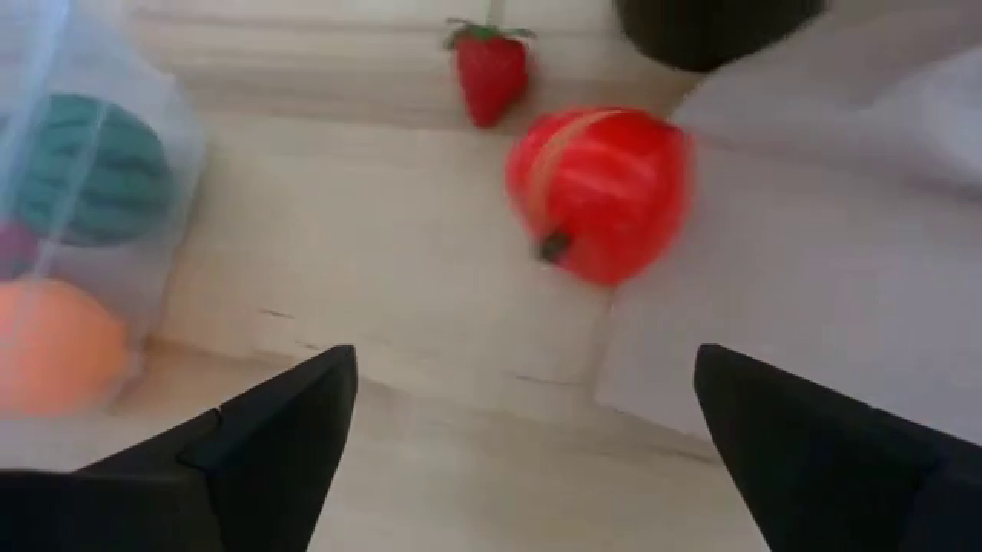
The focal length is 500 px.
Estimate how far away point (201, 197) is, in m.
0.241
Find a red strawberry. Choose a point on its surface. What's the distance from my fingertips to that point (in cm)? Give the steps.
Where the fingertips would meet: at (538, 365), depth ~ 10.9 cm
Red strawberry: at (493, 54), depth ~ 19.2 cm
Ahead = object depth - fingertip depth = 19.2 - 10.9 = 8.3 cm
Right of the fingertips ~ -0.9 cm
Down from the fingertips ~ -10.6 cm
Straight-line distance = sqrt(ahead**2 + right**2 + down**2) = sqrt(8.3**2 + (-0.9)**2 + (-10.6)**2) = 13.5 cm
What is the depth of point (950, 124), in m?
0.155
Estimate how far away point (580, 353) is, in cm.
18.3
